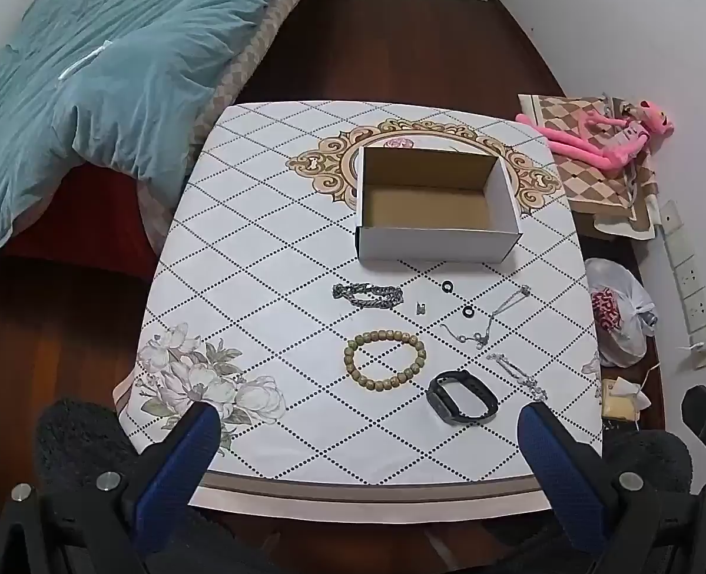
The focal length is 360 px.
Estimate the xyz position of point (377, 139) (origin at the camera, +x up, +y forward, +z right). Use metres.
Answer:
(0.226, 0.521, 0.035)

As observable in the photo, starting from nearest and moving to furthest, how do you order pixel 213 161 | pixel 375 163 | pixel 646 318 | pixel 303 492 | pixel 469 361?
1. pixel 303 492
2. pixel 469 361
3. pixel 375 163
4. pixel 213 161
5. pixel 646 318

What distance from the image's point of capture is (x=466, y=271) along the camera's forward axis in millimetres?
426

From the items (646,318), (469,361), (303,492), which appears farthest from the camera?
(646,318)

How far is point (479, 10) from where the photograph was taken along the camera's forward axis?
5.606 feet

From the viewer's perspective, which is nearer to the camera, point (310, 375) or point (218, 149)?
point (310, 375)

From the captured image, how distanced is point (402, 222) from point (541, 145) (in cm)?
31.6

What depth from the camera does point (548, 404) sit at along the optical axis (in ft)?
1.166

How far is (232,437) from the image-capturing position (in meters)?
0.346

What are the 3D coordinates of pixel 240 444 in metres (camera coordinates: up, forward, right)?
(-0.165, 0.344, -0.120)

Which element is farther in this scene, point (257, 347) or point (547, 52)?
point (547, 52)

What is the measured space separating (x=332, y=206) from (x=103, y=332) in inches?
31.90

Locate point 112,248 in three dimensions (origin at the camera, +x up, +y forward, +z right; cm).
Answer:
(8.2, 60.8, -48.5)

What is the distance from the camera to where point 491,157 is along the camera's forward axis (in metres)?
0.416

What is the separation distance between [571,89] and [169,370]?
5.354 feet

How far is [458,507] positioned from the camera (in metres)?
0.316

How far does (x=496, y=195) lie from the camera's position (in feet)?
1.407

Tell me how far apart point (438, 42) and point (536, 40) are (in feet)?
1.703

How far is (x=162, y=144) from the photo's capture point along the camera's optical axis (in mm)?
439

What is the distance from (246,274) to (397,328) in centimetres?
19.1

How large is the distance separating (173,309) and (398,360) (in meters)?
0.276

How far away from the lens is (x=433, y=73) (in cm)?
132.5
